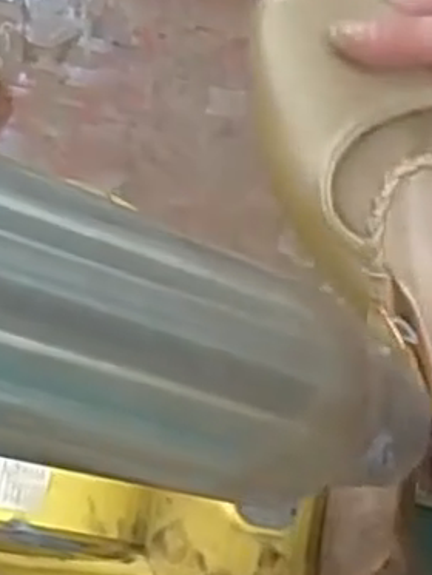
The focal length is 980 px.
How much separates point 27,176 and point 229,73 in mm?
467

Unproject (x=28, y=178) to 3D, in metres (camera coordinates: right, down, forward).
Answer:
(-0.037, -0.022, 0.195)

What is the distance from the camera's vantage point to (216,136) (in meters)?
0.63

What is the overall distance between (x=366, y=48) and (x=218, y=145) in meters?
0.27

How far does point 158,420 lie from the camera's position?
20.9 cm

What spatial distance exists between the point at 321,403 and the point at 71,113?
0.44 metres

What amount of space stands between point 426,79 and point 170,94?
30.3 cm

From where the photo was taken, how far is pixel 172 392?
20.9cm

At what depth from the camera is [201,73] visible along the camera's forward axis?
64.4cm

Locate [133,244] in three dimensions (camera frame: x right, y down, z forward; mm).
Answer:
(-17, -9, 207)

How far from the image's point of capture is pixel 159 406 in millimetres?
208

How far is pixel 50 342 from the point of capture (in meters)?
0.19

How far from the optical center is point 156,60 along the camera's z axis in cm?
64.7

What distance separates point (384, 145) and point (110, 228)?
188 mm

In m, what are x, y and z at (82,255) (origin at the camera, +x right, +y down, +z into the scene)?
(-0.026, -0.007, 0.196)

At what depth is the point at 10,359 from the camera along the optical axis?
18.4 centimetres

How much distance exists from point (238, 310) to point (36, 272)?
5.4 centimetres

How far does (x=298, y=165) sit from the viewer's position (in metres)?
0.37
